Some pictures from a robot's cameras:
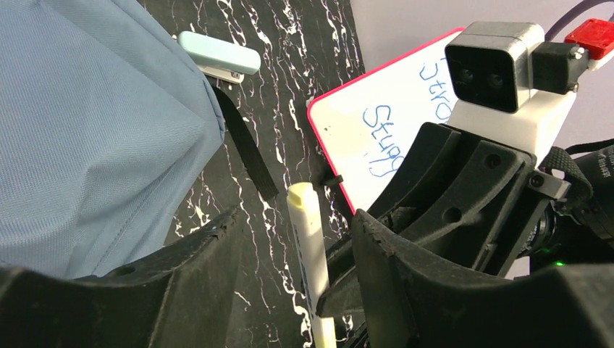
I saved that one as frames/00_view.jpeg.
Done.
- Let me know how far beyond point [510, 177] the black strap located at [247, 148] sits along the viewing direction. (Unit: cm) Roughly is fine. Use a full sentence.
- From the camera, the black strap located at [247, 148] is more distant than point [510, 177] by 29 centimetres.
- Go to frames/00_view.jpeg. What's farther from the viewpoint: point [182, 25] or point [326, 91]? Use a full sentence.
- Of point [182, 25] and point [326, 91], the one sitting further away is point [326, 91].
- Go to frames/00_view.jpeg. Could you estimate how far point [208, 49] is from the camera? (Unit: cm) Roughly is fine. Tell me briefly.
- Measured from the camera, point [208, 49] is 36 centimetres away.
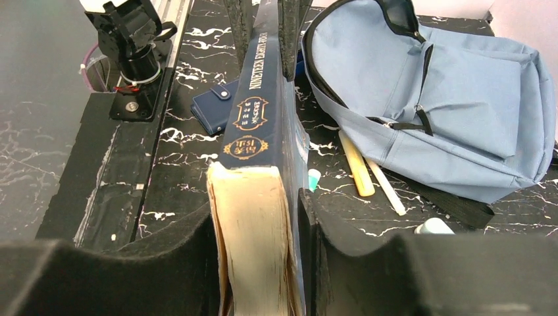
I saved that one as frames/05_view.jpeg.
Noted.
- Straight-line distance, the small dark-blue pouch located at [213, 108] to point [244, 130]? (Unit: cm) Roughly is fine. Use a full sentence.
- The actual distance between the small dark-blue pouch located at [213, 108] and point [244, 130] is close to 41 centimetres.
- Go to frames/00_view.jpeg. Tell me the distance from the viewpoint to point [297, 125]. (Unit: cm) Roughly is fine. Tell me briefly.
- The depth at point [297, 125] is 53 centimetres.
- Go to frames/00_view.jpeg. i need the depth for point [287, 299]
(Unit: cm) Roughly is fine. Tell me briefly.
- Measured from the camera, point [287, 299] is 46 centimetres away.
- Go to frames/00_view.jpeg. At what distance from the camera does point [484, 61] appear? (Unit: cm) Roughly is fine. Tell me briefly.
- The distance between the lens and point [484, 61] is 16 centimetres.
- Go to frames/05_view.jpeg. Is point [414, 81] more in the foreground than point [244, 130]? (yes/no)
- No.
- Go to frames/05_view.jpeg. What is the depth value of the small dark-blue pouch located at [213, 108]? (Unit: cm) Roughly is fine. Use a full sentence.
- Seen from the camera, the small dark-blue pouch located at [213, 108] lies at a depth of 47 centimetres.
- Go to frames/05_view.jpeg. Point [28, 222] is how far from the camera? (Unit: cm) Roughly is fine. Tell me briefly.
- The camera's distance to point [28, 222] comes out to 37 centimetres.
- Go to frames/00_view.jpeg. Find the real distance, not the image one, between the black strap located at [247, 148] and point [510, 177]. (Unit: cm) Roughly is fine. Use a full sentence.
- Measured in 3D, the distance from the black strap located at [247, 148] to point [510, 177] is 34 centimetres.
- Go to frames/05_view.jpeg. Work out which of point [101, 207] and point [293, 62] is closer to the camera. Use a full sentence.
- Of point [101, 207] and point [293, 62], the one in front from the camera's view is point [293, 62].
